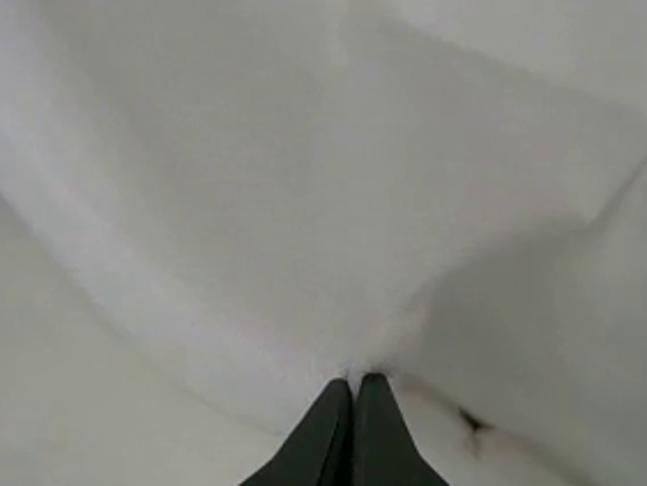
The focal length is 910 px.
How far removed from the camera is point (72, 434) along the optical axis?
37.2cm

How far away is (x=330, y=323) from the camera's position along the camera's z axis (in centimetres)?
28.6

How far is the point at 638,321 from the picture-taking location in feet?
0.74

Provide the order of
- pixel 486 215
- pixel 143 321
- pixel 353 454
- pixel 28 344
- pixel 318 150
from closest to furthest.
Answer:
pixel 353 454 → pixel 486 215 → pixel 318 150 → pixel 143 321 → pixel 28 344

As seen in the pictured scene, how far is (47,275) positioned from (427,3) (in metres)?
0.20

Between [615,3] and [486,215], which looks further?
[486,215]

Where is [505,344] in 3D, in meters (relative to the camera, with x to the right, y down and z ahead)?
(0.051, 0.028, 0.250)

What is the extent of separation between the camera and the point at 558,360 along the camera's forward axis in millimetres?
240

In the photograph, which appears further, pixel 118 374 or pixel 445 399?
pixel 118 374

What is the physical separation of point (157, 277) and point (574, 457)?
6.10 inches

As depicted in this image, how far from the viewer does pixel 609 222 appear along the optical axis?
0.23 m

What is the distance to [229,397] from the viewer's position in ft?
1.01

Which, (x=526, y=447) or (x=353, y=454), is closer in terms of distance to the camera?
(x=353, y=454)

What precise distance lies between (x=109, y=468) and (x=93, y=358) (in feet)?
0.14

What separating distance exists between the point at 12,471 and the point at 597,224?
285 mm

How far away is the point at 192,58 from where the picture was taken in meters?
0.33

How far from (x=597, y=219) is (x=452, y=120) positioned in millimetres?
53

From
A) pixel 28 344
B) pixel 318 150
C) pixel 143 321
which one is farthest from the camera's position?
pixel 28 344

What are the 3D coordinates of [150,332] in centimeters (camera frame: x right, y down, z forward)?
(-6.0, 3.2, 32.0)

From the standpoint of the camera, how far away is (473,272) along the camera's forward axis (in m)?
0.26

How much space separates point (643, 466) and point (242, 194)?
15.5 centimetres

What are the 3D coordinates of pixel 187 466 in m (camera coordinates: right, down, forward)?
(-0.049, 0.081, 0.328)

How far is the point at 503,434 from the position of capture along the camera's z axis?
25.0cm
